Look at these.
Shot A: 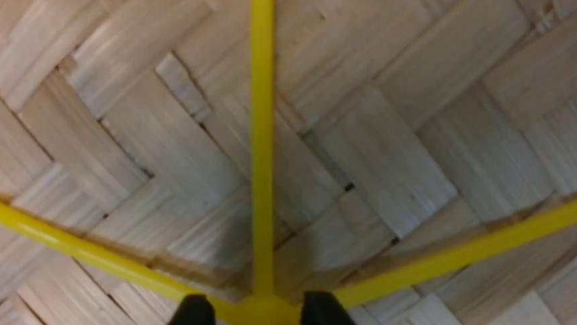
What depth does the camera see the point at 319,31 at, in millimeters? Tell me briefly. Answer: 113 millimetres or so.
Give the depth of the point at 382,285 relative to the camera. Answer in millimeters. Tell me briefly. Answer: About 127 millimetres.
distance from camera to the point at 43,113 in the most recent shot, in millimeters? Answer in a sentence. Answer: I'd estimate 119 millimetres.
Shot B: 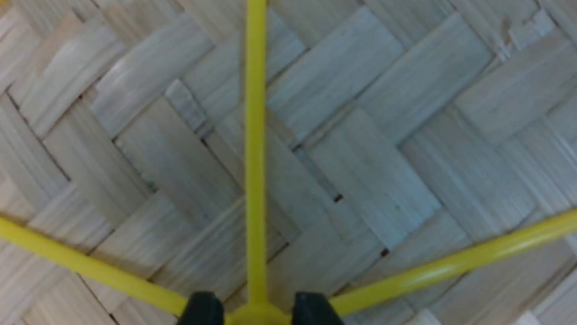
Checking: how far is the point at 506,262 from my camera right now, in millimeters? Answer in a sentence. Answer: I'd estimate 134 millimetres.
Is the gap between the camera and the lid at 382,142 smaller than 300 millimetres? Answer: yes
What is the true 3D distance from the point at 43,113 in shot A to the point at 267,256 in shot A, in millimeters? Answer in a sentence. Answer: It's about 54 millimetres.
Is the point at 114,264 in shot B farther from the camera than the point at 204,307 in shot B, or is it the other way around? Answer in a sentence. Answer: It would be the point at 114,264 in shot B.
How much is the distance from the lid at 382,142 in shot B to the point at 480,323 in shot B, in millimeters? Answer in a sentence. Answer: It's about 45 millimetres.
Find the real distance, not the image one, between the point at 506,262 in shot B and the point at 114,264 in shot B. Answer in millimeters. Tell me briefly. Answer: Estimated: 89 millimetres.
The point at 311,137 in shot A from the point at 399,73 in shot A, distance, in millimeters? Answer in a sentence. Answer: They're about 20 millimetres apart.
